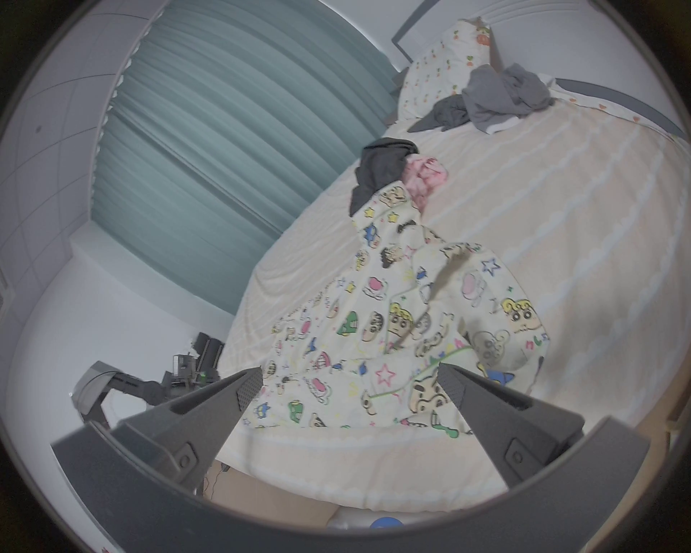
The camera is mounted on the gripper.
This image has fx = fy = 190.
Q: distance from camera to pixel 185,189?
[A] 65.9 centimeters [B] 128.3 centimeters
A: [B] 128.3 centimeters
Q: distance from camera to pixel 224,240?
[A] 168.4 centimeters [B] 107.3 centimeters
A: [A] 168.4 centimeters
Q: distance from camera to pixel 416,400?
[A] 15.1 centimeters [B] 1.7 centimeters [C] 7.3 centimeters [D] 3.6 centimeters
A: [A] 15.1 centimeters
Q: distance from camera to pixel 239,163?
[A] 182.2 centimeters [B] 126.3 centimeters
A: [B] 126.3 centimeters
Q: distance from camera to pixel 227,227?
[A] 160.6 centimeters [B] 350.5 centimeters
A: [A] 160.6 centimeters
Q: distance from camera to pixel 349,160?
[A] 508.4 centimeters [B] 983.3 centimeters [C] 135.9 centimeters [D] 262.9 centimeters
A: [C] 135.9 centimeters
